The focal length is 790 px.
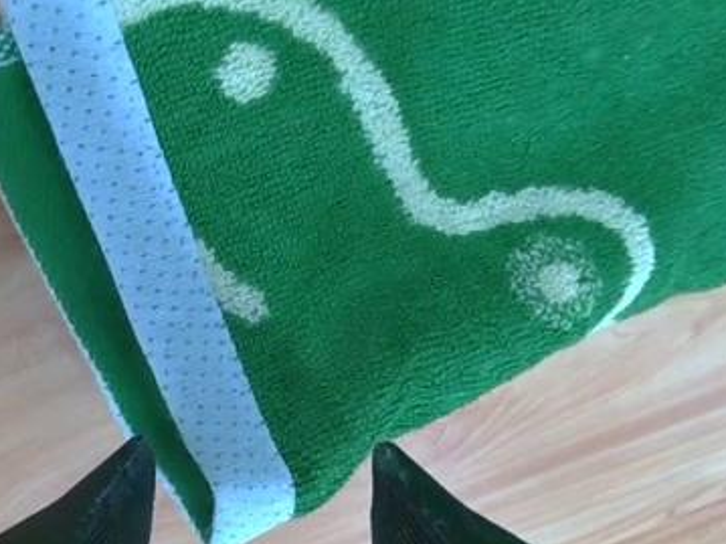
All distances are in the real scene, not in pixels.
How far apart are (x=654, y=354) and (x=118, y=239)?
0.178m

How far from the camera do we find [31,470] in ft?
0.623

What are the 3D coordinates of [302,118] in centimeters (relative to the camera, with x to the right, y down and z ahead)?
(-1.2, -2.9, 15.6)

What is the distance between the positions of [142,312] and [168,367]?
0.011 meters

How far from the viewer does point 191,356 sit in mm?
147

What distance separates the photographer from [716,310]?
25.5 centimetres

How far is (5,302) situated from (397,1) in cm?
10.4

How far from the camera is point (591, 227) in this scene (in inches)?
7.07

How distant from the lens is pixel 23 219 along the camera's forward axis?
0.139m

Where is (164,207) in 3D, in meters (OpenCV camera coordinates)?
(-0.037, -0.012, 0.144)

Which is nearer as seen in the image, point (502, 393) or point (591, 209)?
point (591, 209)

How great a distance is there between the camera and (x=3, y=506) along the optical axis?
0.191m

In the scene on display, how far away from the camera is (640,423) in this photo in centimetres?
26.8

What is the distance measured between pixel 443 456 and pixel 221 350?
0.372ft

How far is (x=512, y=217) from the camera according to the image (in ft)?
0.583

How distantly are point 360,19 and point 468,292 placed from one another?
0.058 metres

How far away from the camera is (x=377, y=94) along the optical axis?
0.162 meters

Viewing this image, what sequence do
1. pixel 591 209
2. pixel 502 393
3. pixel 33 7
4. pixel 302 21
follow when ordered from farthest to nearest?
pixel 502 393
pixel 591 209
pixel 302 21
pixel 33 7

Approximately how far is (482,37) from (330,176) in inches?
1.58

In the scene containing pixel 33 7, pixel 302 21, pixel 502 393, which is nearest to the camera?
pixel 33 7

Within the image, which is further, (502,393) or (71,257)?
(502,393)

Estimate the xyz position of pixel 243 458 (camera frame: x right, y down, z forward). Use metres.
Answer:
(-0.023, 0.036, 0.149)
